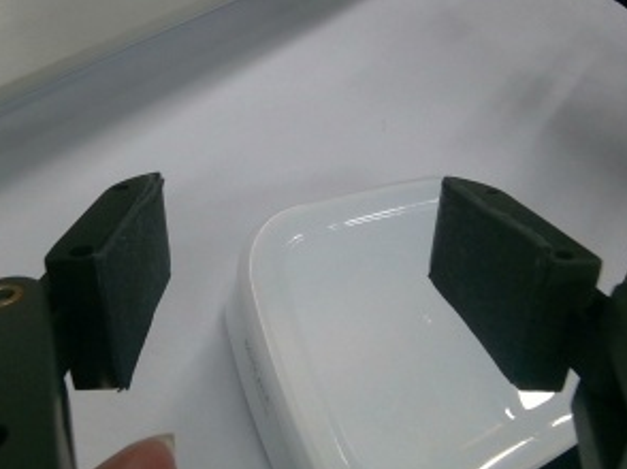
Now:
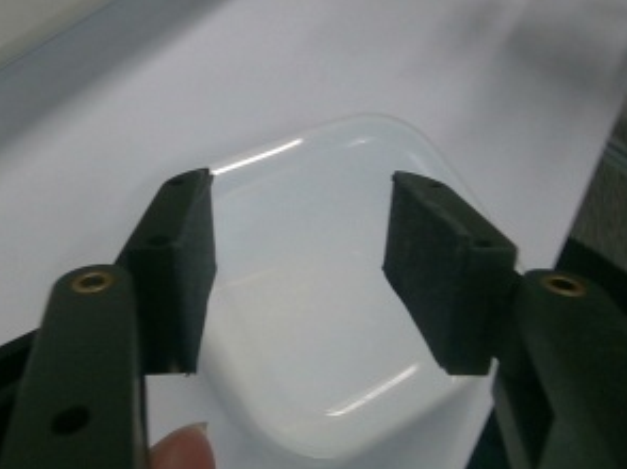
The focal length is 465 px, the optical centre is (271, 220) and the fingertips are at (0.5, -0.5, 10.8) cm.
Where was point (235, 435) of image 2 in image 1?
[254, 466]
